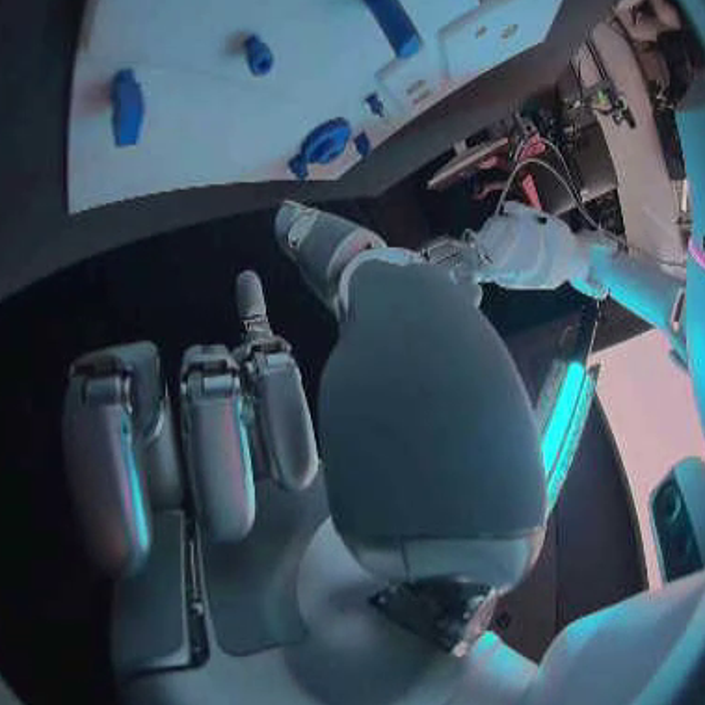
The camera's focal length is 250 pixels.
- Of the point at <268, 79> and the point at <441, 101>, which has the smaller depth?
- The point at <268, 79>.
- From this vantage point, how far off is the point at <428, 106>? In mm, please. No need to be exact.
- About 285 mm.
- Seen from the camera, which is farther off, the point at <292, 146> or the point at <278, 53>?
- The point at <292, 146>.
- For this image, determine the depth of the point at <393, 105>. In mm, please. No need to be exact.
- About 241 mm.
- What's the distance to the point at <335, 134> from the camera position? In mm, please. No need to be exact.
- About 223 mm.
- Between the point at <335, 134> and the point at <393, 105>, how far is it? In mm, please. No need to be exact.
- About 88 mm.
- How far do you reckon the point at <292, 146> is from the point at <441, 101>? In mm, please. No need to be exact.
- About 233 mm.
